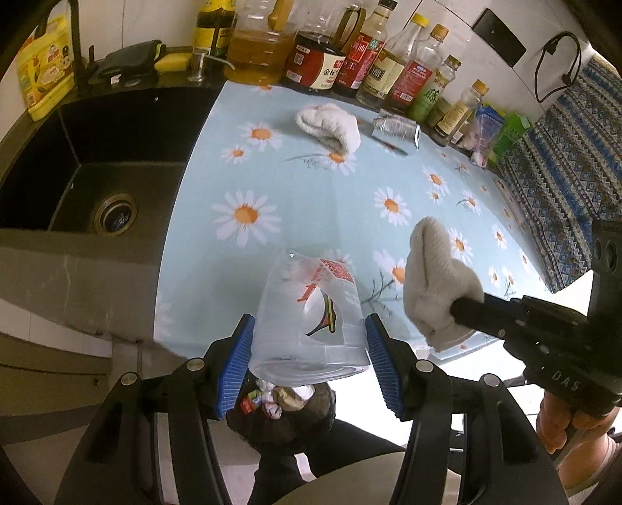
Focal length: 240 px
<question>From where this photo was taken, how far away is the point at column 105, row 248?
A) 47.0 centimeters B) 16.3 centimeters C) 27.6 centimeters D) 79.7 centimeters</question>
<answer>B) 16.3 centimeters</answer>
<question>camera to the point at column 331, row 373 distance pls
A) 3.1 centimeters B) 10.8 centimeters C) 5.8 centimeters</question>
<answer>B) 10.8 centimeters</answer>
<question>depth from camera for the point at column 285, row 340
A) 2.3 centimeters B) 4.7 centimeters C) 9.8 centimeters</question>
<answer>C) 9.8 centimeters</answer>
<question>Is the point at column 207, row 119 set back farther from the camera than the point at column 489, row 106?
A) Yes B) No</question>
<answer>B) No</answer>
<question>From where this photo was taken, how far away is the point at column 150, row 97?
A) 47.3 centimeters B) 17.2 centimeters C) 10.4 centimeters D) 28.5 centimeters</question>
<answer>D) 28.5 centimeters</answer>
